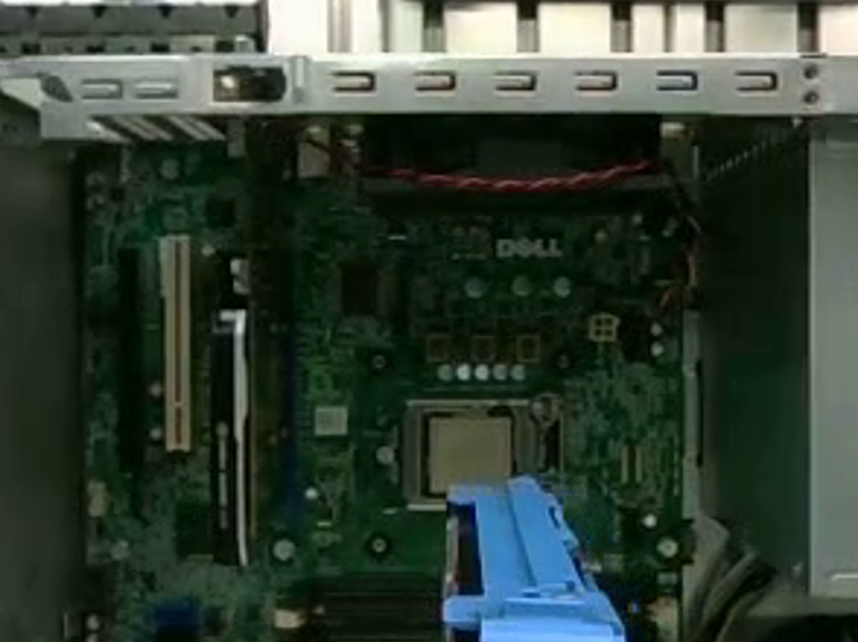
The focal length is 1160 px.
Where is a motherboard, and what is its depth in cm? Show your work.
Location: (337, 337)
Edges: (86, 443), (684, 443)
Size in the image = 684 − 86 = 598 px
Physical size ≈ 24.4 cm
Distance from the camera = focal length × physical size / size in the image = 1160 × 24.4 / 598 = 47.3 cm
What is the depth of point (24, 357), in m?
0.403
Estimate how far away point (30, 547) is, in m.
0.416
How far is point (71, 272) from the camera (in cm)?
46.1
